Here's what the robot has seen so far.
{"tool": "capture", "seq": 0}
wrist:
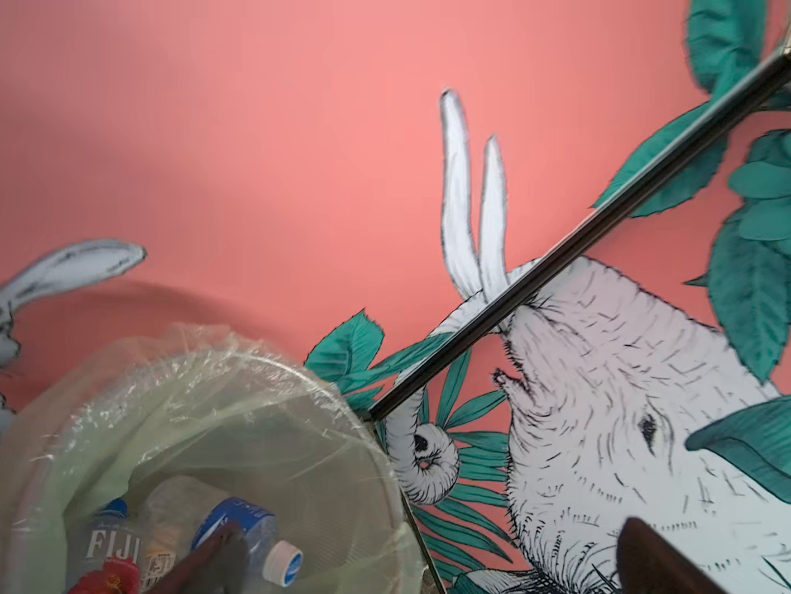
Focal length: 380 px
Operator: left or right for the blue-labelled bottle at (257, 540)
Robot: left
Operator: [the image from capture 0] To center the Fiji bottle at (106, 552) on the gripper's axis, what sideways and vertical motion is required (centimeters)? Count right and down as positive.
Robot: [-24.6, +19.0]
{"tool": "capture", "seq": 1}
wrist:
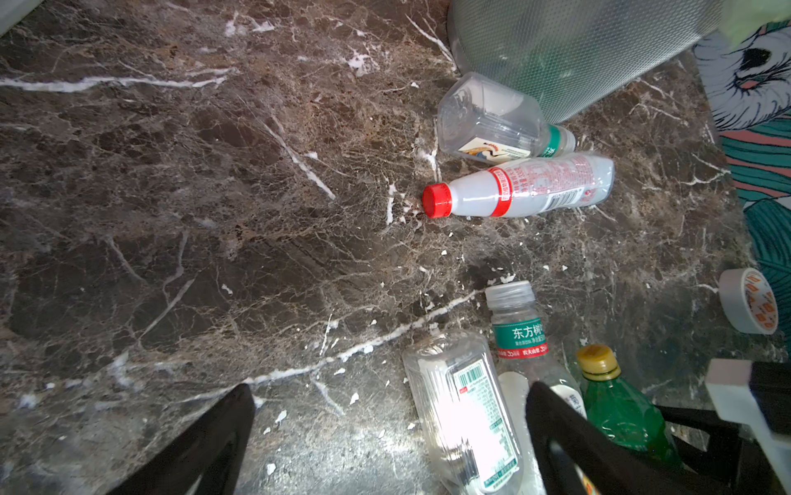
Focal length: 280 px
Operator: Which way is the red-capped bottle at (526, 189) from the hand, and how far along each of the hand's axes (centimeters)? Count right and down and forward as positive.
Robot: [+13.4, -1.0, +19.0]
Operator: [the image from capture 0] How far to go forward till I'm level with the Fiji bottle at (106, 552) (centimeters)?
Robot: 12.7
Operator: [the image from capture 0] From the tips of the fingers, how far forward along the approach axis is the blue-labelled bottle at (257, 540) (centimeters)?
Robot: 17.2
